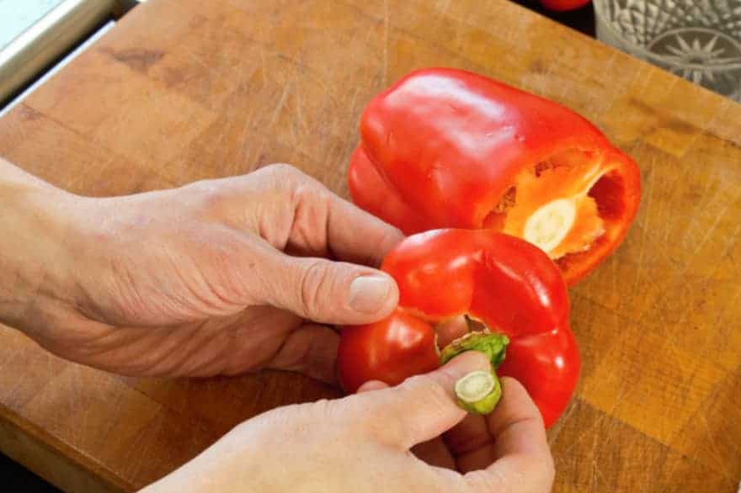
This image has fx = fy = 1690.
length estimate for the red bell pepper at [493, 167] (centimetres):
12.5
